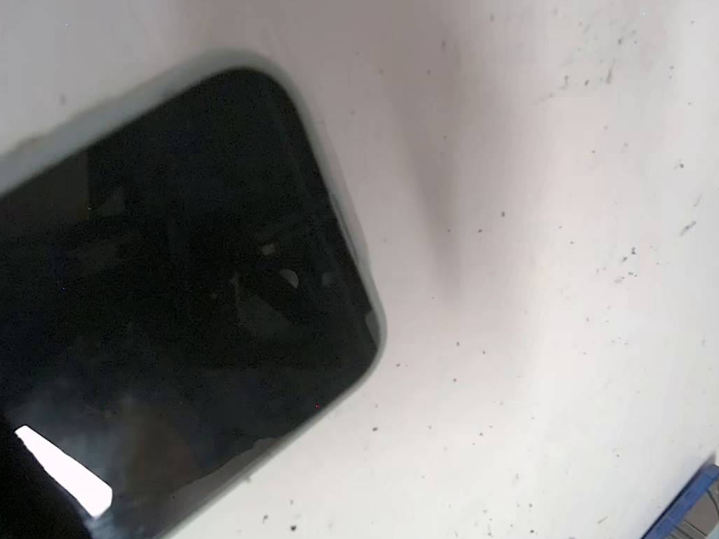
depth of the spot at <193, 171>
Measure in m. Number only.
0.076
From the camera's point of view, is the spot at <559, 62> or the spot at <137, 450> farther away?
spot at <559, 62>
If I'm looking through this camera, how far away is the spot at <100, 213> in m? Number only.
0.069
